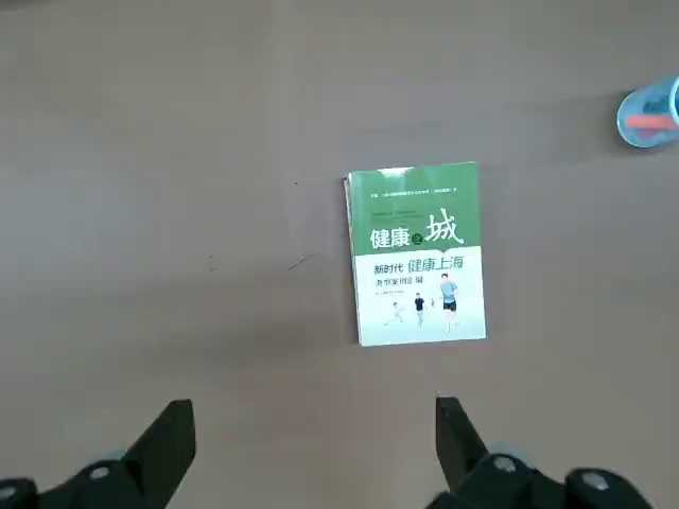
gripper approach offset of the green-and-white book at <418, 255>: 40.7 centimetres
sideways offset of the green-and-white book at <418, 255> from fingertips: 11.2 centimetres right
